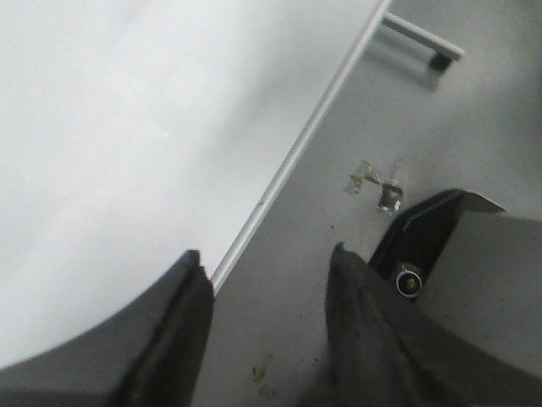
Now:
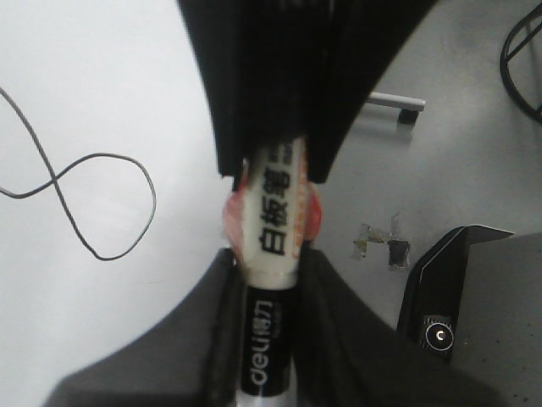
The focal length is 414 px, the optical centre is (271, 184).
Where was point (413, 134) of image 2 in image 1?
[440, 82]
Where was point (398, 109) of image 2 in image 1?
[431, 51]
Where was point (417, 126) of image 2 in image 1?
[446, 75]
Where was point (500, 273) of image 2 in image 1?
[486, 245]
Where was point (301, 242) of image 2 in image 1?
moved
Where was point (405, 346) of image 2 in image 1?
on the gripper
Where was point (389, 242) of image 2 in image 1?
[385, 186]
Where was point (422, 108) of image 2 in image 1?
[457, 57]
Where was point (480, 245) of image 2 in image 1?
[474, 213]
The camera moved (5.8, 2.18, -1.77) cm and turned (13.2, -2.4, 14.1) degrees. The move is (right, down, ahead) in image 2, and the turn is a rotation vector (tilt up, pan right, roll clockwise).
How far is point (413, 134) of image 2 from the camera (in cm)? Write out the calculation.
Same point in image 1: (440, 82)
Lens distortion: small
Corrected for the turn = (440, 82) rotated by (-13.2, 2.4, -14.1) degrees = (435, 139)
Disparity in x = 435 − 413 = 22 px
Pixels from centre = 435 − 271 = 164 px
Depth = (focal length × move right − pixels from centre × move ahead) / disparity = (414 × 5.8 − 164 × (-1.77)) / 22 = (2401.2 − (-290.28)) / 22 = 2691.48 / 22 = 122.3 cm
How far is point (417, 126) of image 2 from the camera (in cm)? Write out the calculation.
Same point in image 1: (446, 75)
Lens distortion: small
Corrected for the turn = (446, 75) rotated by (-13.2, 2.4, -14.1) degrees = (439, 131)
Disparity in x = 439 − 417 = 22 px
Pixels from centre = 439 − 271 = 168 px
Depth = (focal length × move right − pixels from centre × move ahead) / disparity = (414 × 5.8 − 168 × (-1.77)) / 22 = (2401.2 − (-297.36)) / 22 = 2698.56 / 22 = 122.7 cm
